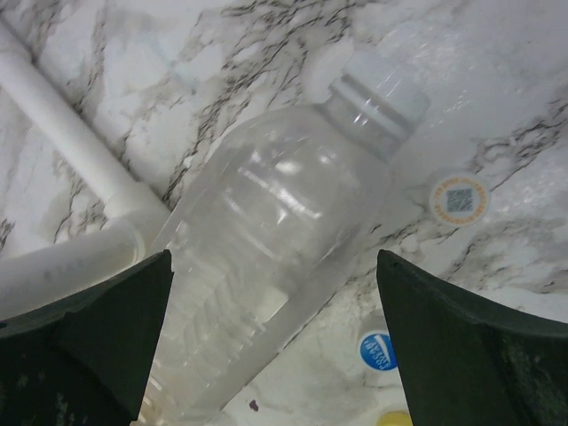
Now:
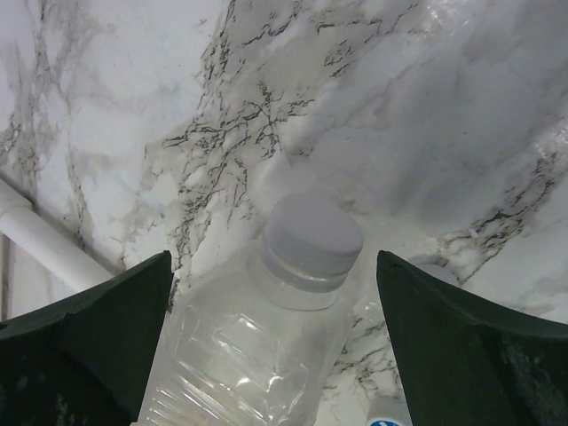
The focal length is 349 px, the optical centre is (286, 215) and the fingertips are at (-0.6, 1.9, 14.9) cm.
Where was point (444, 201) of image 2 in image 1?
[493, 106]
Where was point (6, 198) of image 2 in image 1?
[7, 40]
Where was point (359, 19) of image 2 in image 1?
out of view
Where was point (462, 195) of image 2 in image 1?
[512, 102]
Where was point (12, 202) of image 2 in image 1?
[12, 45]
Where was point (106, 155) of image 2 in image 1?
[150, 16]
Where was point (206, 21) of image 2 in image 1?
out of view
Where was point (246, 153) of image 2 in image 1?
[312, 34]
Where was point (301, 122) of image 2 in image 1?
[379, 9]
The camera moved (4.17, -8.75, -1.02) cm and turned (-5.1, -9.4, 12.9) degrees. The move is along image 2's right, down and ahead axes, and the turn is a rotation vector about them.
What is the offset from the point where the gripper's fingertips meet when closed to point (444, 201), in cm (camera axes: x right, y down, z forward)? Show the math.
In image 1: (493, 106)
Lens distortion: small
With the camera's turn undone = (493, 106) rotated by (5.1, 9.4, -12.9) degrees = (550, -3)
Shift in y = -3 - 201 = -204 px
Pixels from centre = -3 - 215 = -218 px
Depth = (focal length * move down - pixels from centre * move ahead) / shift = (349 * (-8.75) - (-218) * (-1.02)) / (-204) = (-3053.75 - 222.36) / (-204) = -3276.11 / (-204) = 16.1 cm
Right of the camera = (x - centre x) * depth / focal length = (444 - 286) * 16.1 / 349 = 7.3 cm
Down from the camera = (y - centre y) * depth / focal length = (201 - 215) * 16.1 / 349 = -0.6 cm
From the fingertips = (right, down, depth) - fingertips = (7.3, -0.6, 16.1) - (-0.6, 1.9, 14.9) = (7.9, -2.5, 1.2) cm
Is that point where the fingertips would close? no
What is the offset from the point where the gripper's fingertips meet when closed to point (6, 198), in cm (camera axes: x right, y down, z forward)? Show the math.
In image 1: (7, 40)
Lens distortion: small
With the camera's turn undone = (7, 40) rotated by (5.1, 9.4, -12.9) degrees = (51, 80)
Shift in y = 80 - 198 = -118 px
Pixels from centre = 80 - 215 = -135 px
Depth = (focal length * move down - pixels from centre * move ahead) / shift = (349 * (-8.75) - (-135) * (-1.02)) / (-118) = (-3053.75 - 137.7) / (-118) = -3191.45 / (-118) = 27.0 cm
Right of the camera ~ -22.0 cm
Down from the camera ~ -1.4 cm
From the fingertips = (right, down, depth) - fingertips = (-22.0, -1.4, 27.0) - (-0.6, 1.9, 14.9) = (-21.4, -3.3, 12.1) cm
Is that point where the fingertips would close? no
